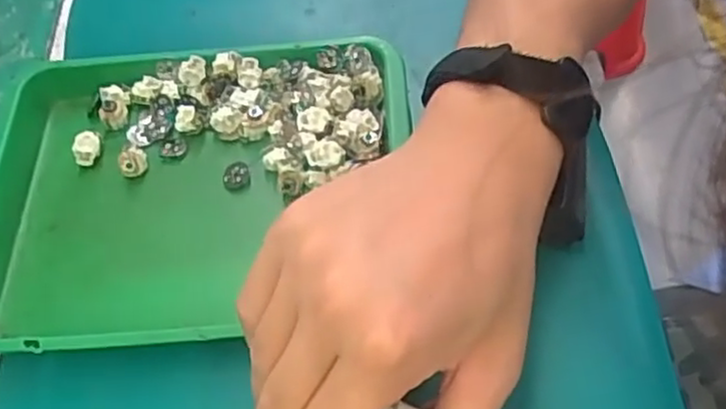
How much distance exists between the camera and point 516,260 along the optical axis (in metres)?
0.253

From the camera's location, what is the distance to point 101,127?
38.9 centimetres

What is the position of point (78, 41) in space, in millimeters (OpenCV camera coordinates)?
(-170, -98, 431)

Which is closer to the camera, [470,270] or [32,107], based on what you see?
[470,270]

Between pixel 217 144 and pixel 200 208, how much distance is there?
0.125 feet

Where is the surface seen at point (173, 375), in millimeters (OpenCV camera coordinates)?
(-87, 79, 336)

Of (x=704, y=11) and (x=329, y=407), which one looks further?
(x=704, y=11)

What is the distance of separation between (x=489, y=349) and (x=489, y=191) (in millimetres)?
55

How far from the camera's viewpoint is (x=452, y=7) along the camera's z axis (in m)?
0.423

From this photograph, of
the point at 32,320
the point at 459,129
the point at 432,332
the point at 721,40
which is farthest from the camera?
the point at 721,40

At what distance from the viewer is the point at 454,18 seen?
1.381 feet

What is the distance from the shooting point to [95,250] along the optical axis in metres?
0.360

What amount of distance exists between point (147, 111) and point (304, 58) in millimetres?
91

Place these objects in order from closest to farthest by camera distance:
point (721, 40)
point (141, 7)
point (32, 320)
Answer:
point (32, 320), point (721, 40), point (141, 7)

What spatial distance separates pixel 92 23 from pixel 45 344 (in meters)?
0.204

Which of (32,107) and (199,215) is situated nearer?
(199,215)

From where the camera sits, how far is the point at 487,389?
0.243 m

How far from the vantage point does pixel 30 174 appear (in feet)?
1.268

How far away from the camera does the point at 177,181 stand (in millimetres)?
372

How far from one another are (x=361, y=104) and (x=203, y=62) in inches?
3.47

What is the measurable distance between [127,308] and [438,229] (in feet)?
0.583

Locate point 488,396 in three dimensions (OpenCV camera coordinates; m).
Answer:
(0.043, 0.066, 0.243)

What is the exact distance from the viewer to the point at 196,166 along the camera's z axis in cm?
37.4
